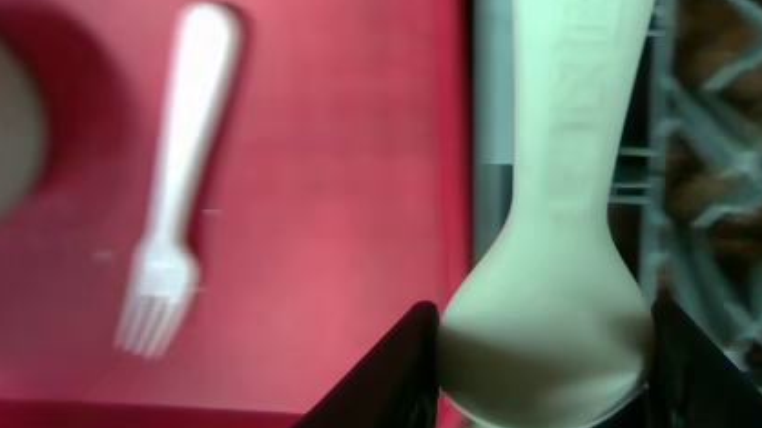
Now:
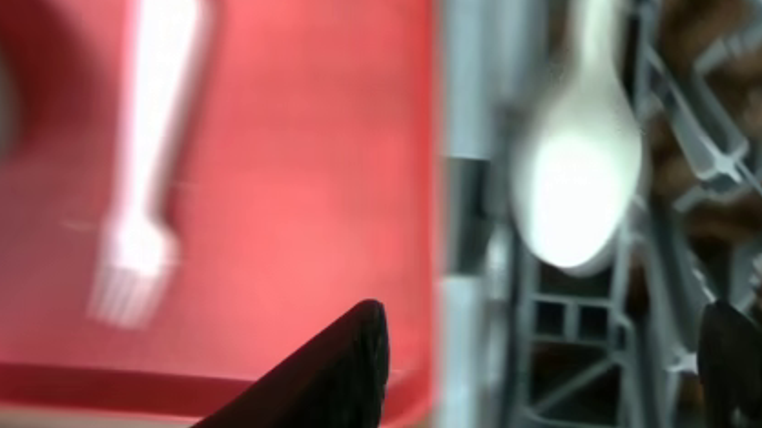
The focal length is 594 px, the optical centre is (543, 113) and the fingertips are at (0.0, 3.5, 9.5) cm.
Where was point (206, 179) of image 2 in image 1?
[228, 204]
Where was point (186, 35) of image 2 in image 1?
[216, 65]
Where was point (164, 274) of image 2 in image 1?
[187, 301]
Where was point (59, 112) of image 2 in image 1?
[95, 142]
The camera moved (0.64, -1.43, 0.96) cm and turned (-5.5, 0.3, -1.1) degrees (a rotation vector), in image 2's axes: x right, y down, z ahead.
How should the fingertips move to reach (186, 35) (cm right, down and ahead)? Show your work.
Same point in image 1: (216, 65)
Lens distortion: small
Corrected for the turn = (216, 65) rotated by (5.5, -0.3, 1.1) degrees = (209, 0)
Shift in y = 0 - 35 = -35 px
Pixels from centre = 0 - 113 = -113 px
Depth = (focal length * move down - pixels from centre * move ahead) / shift = (594 * (-1.43) - (-113) * 0.96) / (-35) = (-849.42 - (-108.48)) / (-35) = -740.94 / (-35) = 21.2 cm
Right of the camera ≈ -12.9 cm
Down from the camera ≈ -2.8 cm
Offset = (right, down, depth) - fingertips = (-12.9, -2.8, 21.2) - (0.0, 3.5, 9.5) = (-12.9, -6.3, 11.7) cm
If I closed now, would that point be between the fingertips? no
